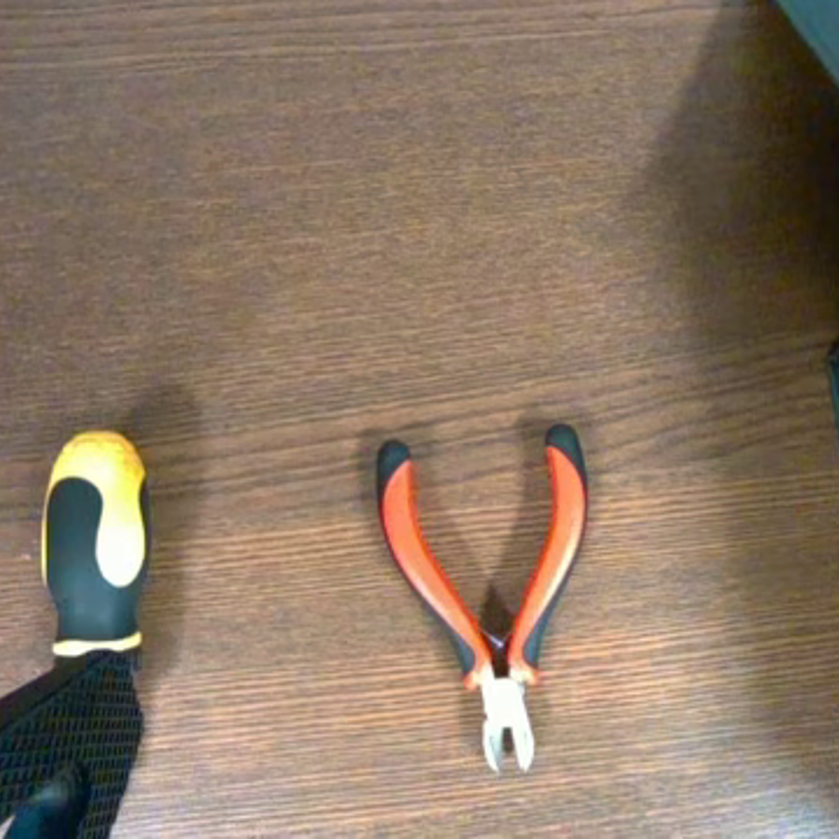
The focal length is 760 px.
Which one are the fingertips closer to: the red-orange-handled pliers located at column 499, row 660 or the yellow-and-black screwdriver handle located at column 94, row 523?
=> the red-orange-handled pliers
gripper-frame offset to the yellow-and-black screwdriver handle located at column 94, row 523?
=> left: 11.8 cm / down: 5.2 cm / forward: 11.4 cm
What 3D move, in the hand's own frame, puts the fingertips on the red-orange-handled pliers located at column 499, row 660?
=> right: 0.1 cm / down: 10.0 cm / forward: 11.0 cm
